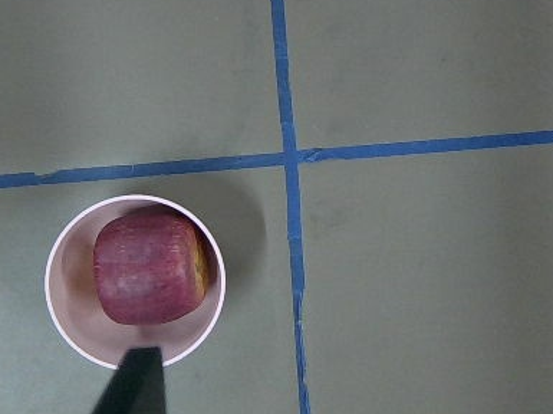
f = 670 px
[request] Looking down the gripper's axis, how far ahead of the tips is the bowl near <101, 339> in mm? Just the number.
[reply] 298
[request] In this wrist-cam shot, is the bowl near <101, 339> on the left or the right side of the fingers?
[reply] left
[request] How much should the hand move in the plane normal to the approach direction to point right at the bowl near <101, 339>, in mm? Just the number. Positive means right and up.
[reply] -165, -131
